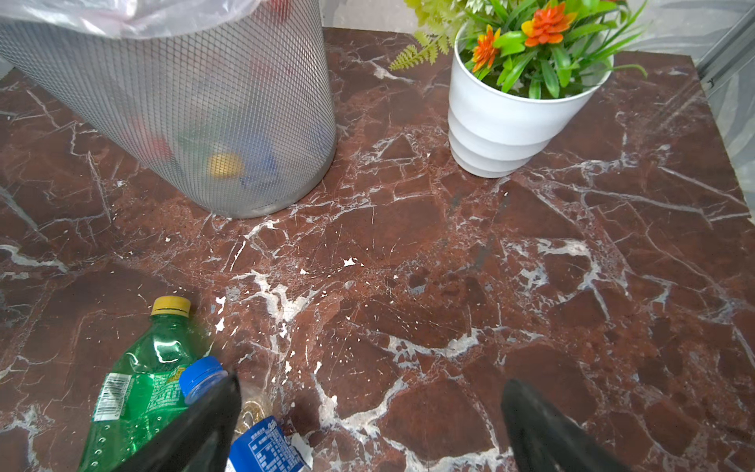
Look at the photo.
Prompt: If image x increased to the left instead, would the x of the green bottle at [140, 400] minus the x of the blue-capped bottle at [263, 451] be positive or negative?
Response: Positive

Prompt: If the blue-capped bottle at [263, 451] were moved farther out on its current side of the gripper, which way would it go in the image, left or right?
Response: Left

Prompt: Which way should the green bottle at [140, 400] slide to get farther from the centre of the photo, right or left?
Response: Left

